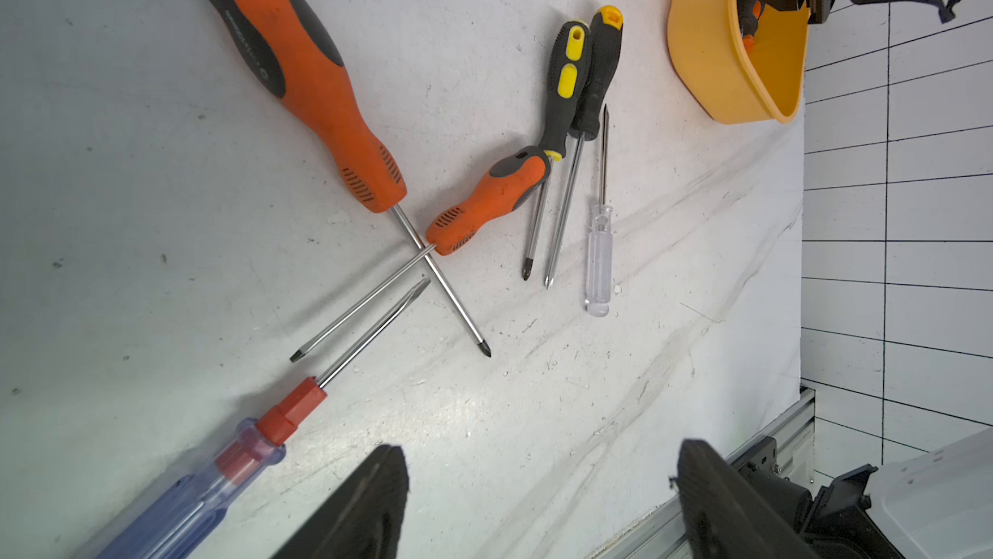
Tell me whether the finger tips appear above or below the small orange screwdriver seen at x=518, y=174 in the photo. below
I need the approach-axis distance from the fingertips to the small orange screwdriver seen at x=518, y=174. 0.139 meters
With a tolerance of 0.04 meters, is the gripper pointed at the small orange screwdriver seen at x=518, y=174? yep
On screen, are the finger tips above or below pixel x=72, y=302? below
